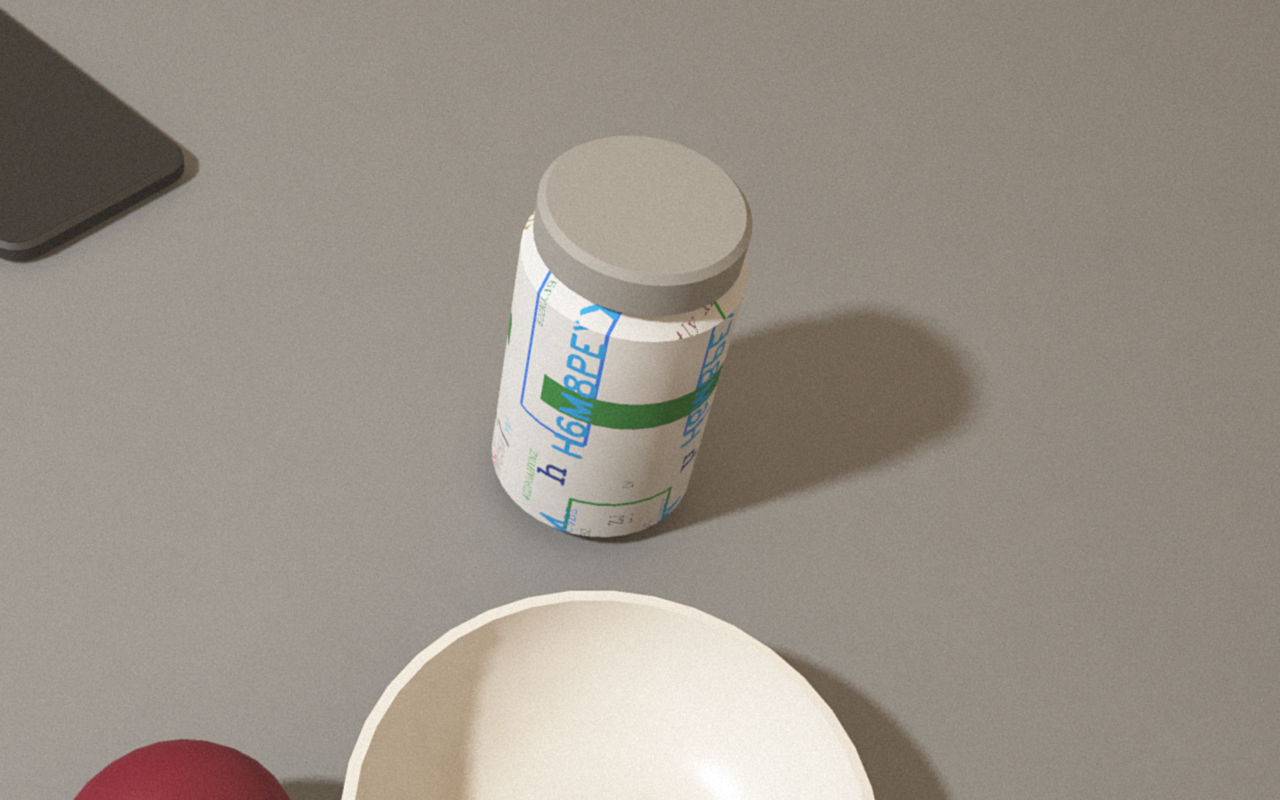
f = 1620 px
Measured from the camera, the jar at 618,332 is 417 mm away.
From the lens, the spot at 536,287 is about 424 mm away.
Along the camera's viewing axis, the spot at 770,671 is 422 mm out.
